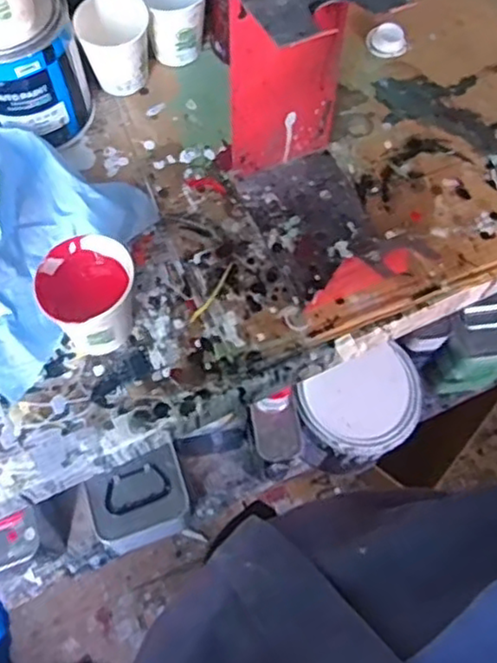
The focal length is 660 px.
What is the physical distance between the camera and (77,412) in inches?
21.09

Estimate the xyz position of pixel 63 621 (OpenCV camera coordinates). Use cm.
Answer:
(-33.8, 50.2, 130.9)

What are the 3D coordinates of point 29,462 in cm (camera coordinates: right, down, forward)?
(-17.1, 9.6, 53.6)

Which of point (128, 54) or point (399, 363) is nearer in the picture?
point (128, 54)

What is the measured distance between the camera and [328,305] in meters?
0.575

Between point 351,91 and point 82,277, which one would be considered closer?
point 82,277

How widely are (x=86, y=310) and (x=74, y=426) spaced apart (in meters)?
0.106

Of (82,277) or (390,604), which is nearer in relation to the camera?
(390,604)

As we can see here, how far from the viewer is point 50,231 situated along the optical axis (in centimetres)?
57.5

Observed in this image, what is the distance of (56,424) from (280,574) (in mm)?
242

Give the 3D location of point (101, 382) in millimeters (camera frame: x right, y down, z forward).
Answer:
(-118, 36, 543)

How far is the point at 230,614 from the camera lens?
13.86 inches

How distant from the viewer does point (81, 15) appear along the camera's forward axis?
0.600m

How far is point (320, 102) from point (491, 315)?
20.13 inches

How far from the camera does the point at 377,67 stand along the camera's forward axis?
67.4cm

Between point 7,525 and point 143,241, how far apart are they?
473mm

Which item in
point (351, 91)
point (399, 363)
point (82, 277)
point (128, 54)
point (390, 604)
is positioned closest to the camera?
point (390, 604)

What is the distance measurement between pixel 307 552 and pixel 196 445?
28.10 inches

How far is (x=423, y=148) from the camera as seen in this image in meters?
0.638

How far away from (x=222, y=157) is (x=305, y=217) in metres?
0.103

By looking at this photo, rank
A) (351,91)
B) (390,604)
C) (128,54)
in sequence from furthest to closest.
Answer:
1. (351,91)
2. (128,54)
3. (390,604)

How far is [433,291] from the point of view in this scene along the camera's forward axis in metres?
0.586

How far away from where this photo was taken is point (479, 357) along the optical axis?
97.6 centimetres
